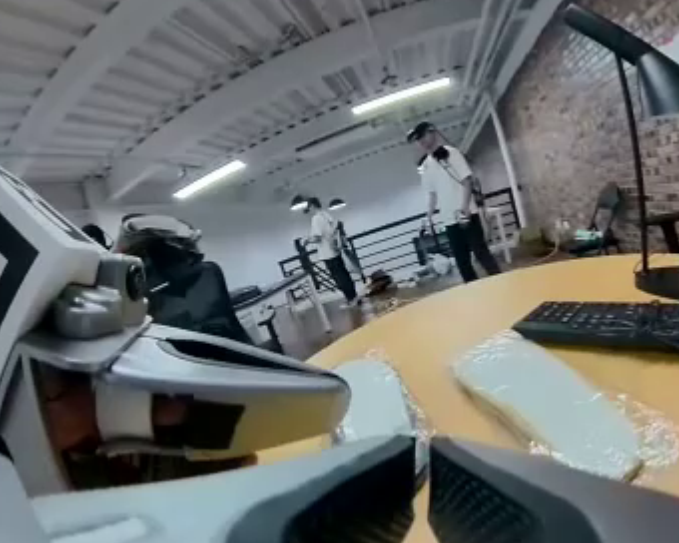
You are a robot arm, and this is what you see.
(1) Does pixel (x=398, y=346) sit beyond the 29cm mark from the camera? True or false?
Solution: True
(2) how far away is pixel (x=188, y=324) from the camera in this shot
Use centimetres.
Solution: That's 138.4cm.
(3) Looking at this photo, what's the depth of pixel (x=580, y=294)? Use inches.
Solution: Close to 18.2in.
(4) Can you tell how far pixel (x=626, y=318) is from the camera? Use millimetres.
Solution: Roughly 277mm.
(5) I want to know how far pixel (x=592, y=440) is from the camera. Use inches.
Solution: It's about 6.5in away.
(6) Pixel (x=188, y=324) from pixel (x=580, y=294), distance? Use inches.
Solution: Best guess: 59.1in.
